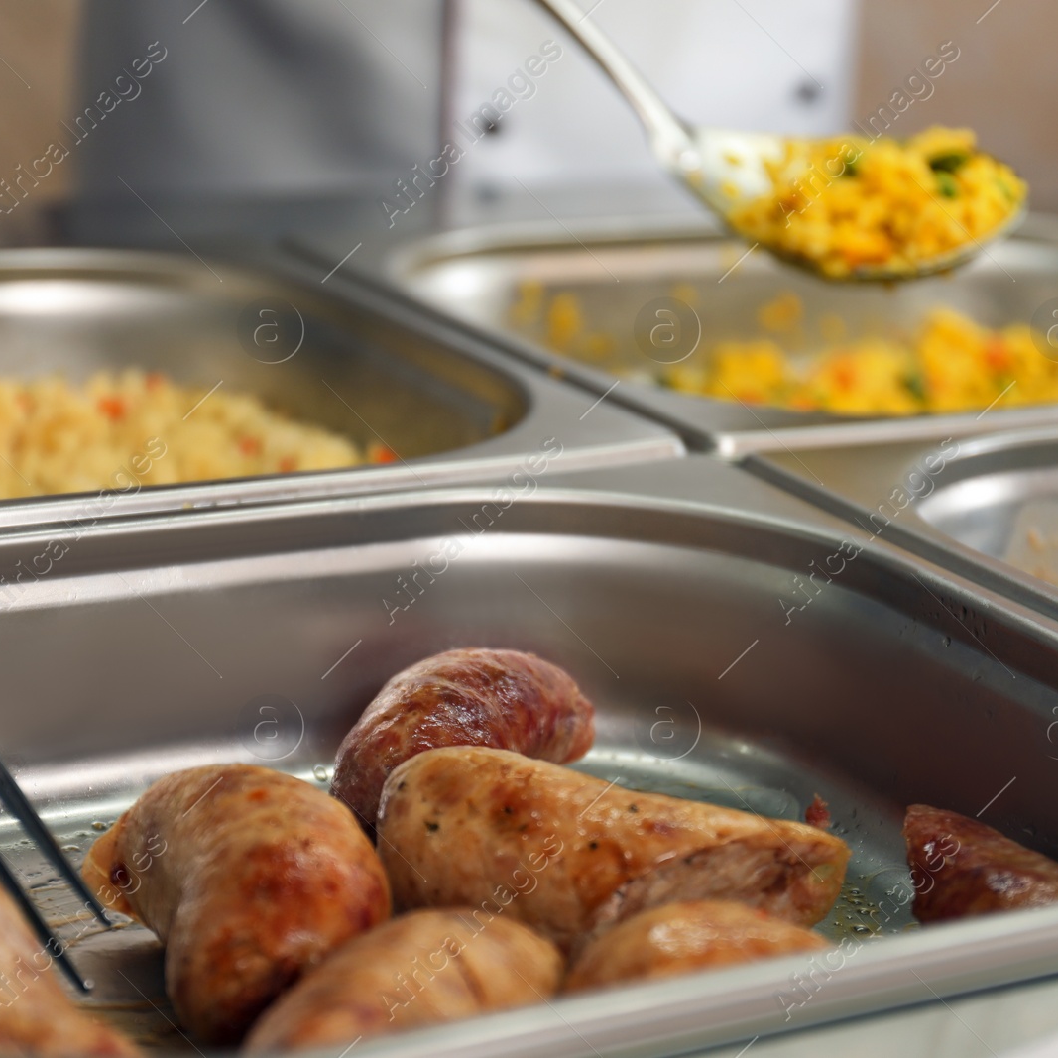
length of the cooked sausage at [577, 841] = 10 cm
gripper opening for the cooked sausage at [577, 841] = 4 cm
